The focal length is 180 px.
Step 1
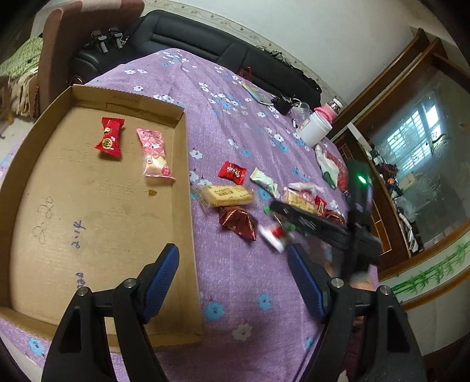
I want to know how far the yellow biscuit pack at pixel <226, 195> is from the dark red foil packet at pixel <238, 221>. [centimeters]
3.8
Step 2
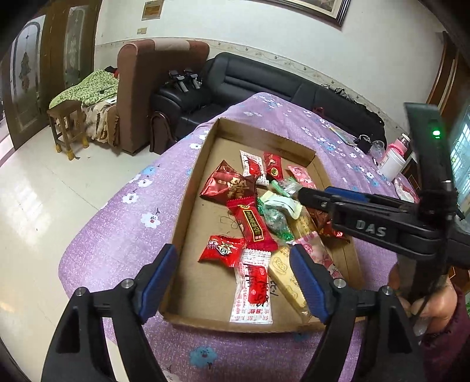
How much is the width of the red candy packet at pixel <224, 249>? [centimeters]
3.2
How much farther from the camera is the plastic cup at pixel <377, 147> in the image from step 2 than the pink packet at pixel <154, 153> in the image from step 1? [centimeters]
36.7
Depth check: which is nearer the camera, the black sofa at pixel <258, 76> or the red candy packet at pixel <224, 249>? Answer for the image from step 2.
red candy packet
